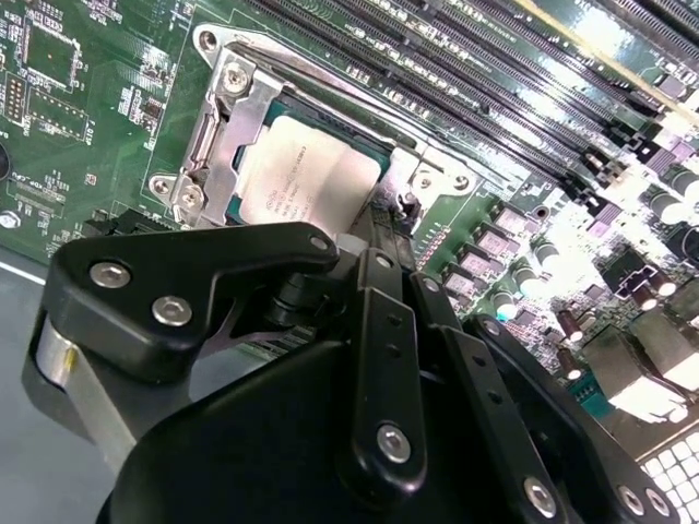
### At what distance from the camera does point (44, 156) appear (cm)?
15.9 cm

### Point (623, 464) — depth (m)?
0.085 m

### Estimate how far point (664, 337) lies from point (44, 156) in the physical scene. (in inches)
9.5 in

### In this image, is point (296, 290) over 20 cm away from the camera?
no

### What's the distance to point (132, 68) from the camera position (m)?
0.139 m

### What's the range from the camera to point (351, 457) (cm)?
6.0 cm

